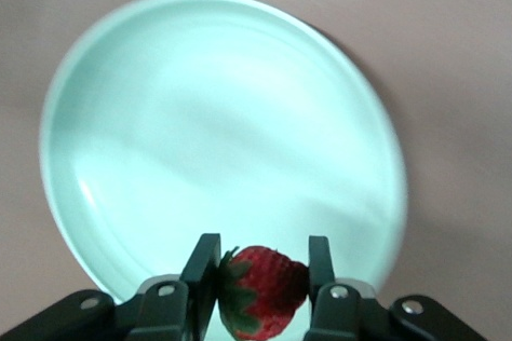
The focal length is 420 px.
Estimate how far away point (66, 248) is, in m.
0.282
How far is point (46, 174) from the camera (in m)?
0.240
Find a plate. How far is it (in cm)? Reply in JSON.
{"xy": [158, 134], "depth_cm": 24.4}
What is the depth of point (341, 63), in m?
0.192
